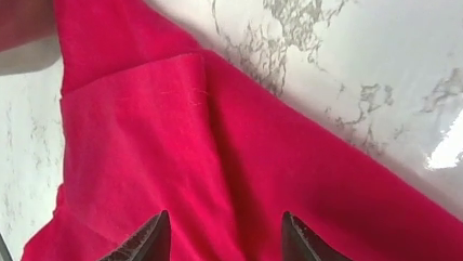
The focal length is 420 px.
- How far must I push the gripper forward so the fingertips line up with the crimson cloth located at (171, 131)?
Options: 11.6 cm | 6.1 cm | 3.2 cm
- 6.1 cm
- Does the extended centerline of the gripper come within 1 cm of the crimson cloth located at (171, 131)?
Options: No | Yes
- No
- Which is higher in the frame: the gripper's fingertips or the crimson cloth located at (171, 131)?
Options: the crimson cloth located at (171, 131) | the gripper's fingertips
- the crimson cloth located at (171, 131)
